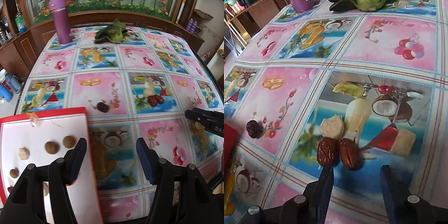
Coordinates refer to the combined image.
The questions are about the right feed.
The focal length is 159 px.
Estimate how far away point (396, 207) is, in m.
0.07
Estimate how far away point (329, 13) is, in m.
0.29
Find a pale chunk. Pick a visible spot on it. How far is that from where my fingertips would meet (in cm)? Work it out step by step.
Where the fingertips would meet: at (357, 171), depth ≈ 12.9 cm
Pale chunk: at (331, 126), depth ≈ 15.0 cm
Forward = object depth - fingertip depth = 15.0 - 12.9 = 2.1 cm
Right of the fingertips ≈ -2.5 cm
Down from the fingertips ≈ -3.7 cm
Distance = sqrt(forward^2 + right^2 + down^2) = sqrt(2.1^2 + (-2.5)^2 + (-3.7)^2) = 4.9 cm
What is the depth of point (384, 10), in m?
0.25
